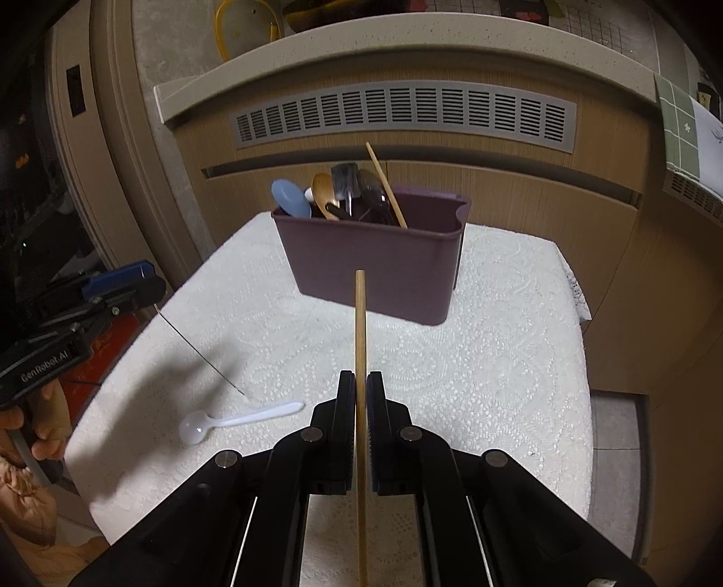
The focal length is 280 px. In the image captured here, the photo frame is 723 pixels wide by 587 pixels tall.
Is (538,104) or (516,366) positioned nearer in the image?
(516,366)

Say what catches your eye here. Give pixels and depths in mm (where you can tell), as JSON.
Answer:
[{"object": "purple plastic bin", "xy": [374, 270], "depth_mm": 251}, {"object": "white plastic spoon", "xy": [225, 422], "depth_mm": 214}, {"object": "thin bamboo chopstick", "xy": [360, 325]}, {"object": "desk", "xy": [497, 361], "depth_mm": 230}]

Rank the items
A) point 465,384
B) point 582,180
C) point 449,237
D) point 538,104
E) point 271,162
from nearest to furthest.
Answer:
point 449,237
point 465,384
point 538,104
point 582,180
point 271,162

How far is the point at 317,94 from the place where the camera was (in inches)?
13.49

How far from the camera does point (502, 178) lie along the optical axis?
0.344 m

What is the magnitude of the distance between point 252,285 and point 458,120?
0.369m

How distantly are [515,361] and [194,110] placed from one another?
715 millimetres

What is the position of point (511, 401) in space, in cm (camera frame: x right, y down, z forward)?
(12.7, 8.0, 19.9)

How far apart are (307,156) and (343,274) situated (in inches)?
11.85

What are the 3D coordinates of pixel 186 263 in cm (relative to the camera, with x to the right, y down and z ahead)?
(-44.2, -10.9, 60.3)

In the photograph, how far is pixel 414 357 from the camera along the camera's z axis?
0.809ft

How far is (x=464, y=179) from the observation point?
370 millimetres

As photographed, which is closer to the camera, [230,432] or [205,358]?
[230,432]

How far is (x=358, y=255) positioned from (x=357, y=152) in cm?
26.1

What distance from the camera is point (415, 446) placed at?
0.224 feet

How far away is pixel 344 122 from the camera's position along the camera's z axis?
0.368 metres

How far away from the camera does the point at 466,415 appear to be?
19.9cm

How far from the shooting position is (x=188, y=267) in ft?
2.006
